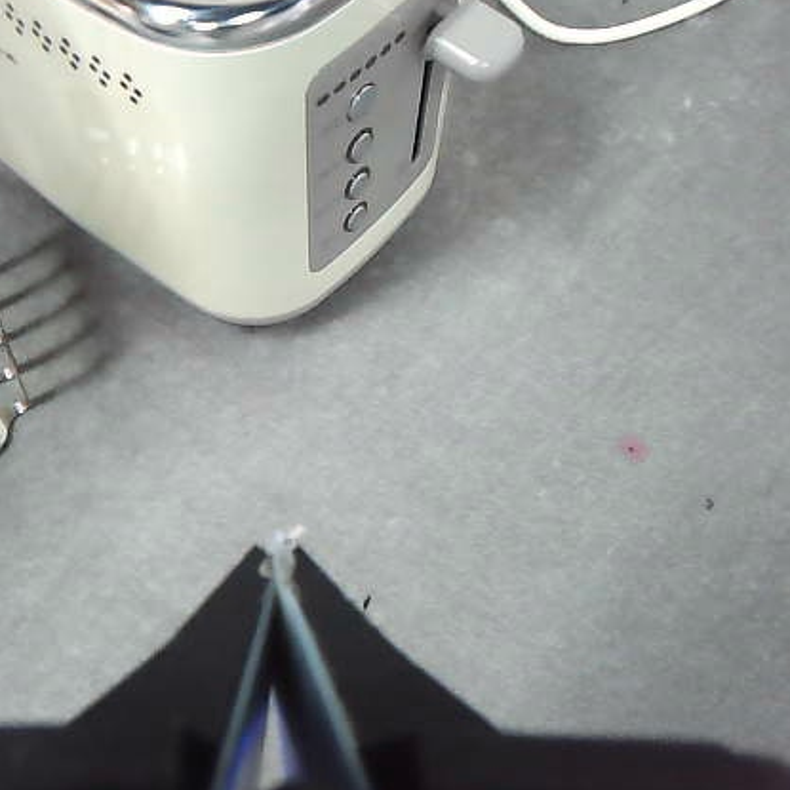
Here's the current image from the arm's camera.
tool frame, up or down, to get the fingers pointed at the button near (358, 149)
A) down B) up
B)
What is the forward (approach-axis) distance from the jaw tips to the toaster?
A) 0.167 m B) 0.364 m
A)
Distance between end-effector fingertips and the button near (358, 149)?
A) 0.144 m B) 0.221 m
B)
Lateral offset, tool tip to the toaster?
0.018 m left
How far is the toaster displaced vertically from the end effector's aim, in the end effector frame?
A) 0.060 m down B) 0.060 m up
B)
